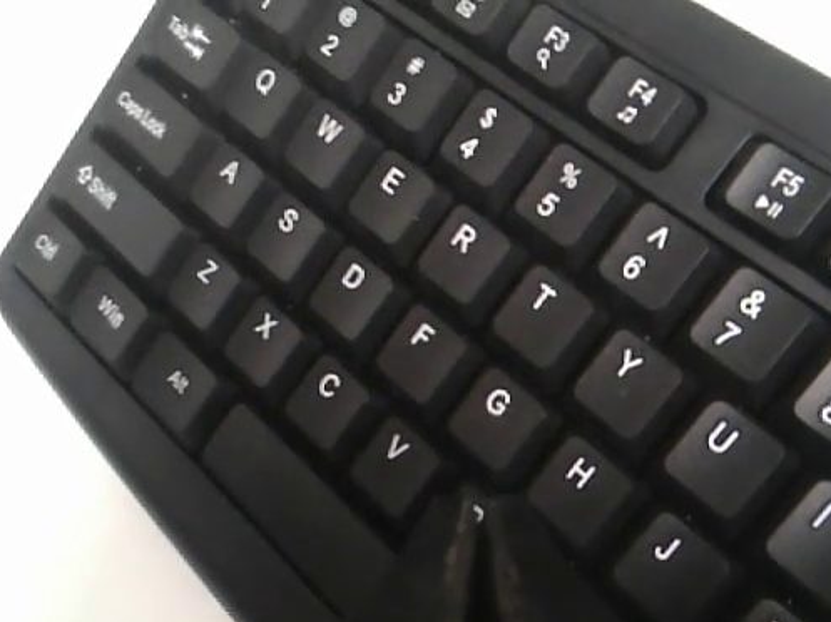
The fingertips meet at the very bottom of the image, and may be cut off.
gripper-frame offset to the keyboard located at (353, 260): Left by 2.3 centimetres, up by 3.8 centimetres, forward by 5.6 centimetres
